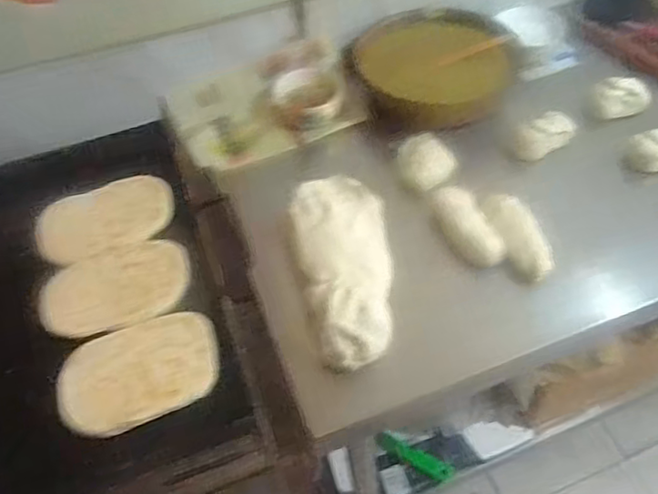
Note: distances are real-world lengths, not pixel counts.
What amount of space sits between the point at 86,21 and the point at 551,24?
0.763m

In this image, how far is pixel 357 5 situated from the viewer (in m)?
1.050

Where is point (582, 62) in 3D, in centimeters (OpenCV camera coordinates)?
(41.1, -30.1, 101.5)

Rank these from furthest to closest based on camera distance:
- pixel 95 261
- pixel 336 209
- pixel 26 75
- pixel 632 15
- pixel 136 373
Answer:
pixel 632 15, pixel 26 75, pixel 336 209, pixel 95 261, pixel 136 373

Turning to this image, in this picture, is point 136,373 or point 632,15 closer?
point 136,373

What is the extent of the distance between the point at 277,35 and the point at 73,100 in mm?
348

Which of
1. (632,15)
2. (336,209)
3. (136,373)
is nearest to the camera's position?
(136,373)

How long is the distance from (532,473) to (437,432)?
0.355 metres

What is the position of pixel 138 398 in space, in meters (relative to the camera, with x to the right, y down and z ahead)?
(-0.193, 0.152, 0.641)

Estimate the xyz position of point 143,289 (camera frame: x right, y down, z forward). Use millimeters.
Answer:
(-213, 48, 723)

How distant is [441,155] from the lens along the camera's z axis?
2.973ft

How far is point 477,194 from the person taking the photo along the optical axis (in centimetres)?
103.9

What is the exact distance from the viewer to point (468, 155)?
3.308 feet

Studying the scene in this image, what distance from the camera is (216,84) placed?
3.412 ft

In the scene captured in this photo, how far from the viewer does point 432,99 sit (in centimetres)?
103.1

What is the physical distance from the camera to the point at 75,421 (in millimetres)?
615

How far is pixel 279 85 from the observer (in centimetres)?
102.7

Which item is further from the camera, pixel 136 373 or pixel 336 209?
pixel 336 209

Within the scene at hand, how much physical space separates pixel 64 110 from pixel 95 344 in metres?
0.507

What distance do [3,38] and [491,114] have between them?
742mm

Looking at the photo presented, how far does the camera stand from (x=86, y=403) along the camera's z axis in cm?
63.0

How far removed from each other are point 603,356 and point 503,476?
1.421 ft

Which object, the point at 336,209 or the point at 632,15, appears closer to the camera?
the point at 336,209
